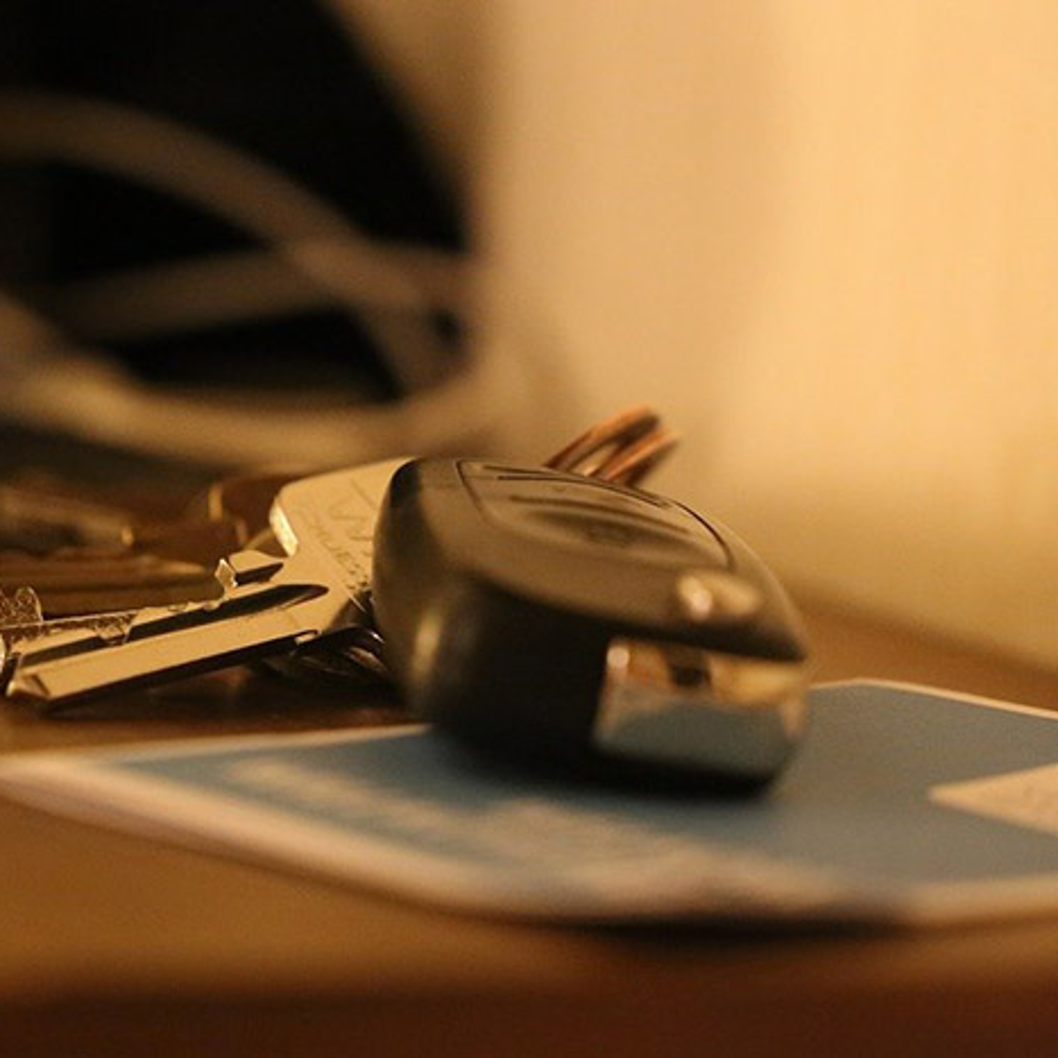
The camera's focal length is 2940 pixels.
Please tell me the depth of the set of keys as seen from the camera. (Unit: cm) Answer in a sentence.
The set of keys sits about 32.8 cm away.
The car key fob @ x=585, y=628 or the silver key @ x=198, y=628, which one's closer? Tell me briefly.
The car key fob, it seems.
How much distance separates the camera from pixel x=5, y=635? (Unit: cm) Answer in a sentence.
That's 35.2 cm.
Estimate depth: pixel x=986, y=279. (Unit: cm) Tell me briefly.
45.2 cm from the camera.
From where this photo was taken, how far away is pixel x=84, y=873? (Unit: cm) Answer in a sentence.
I'd say 28.2 cm.
